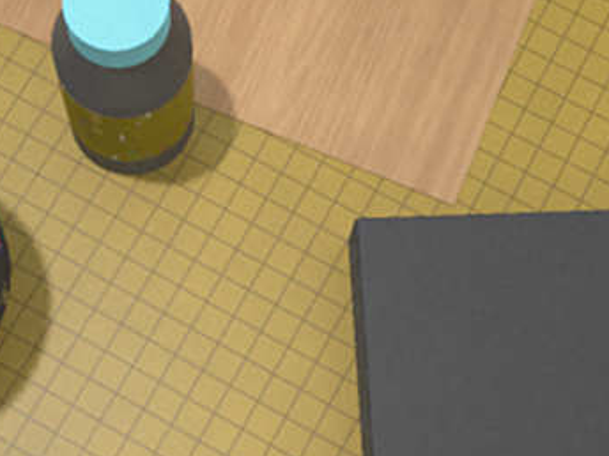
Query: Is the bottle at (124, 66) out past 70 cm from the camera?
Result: No
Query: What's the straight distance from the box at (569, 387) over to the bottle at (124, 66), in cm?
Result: 16.6
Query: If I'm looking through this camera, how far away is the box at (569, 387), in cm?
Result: 47.3
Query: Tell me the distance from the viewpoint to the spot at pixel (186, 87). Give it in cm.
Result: 47.0
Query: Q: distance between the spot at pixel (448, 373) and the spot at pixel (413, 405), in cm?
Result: 1.5
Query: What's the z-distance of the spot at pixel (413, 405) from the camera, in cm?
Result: 46.9
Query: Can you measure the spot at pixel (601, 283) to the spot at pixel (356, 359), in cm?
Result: 8.0
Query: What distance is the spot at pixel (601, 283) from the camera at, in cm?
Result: 48.3
